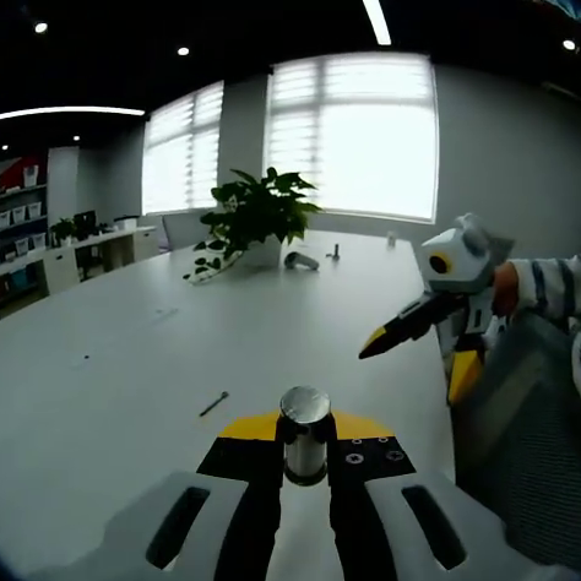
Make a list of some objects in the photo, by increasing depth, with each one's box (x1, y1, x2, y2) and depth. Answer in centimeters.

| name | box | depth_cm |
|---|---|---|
| gray cylindrical object | [281, 386, 331, 480] | 9.8 |
| green potted plant | [184, 168, 321, 279] | 83.1 |
| window blind | [265, 53, 438, 221] | 205.1 |
| window blind | [142, 83, 223, 213] | 299.5 |

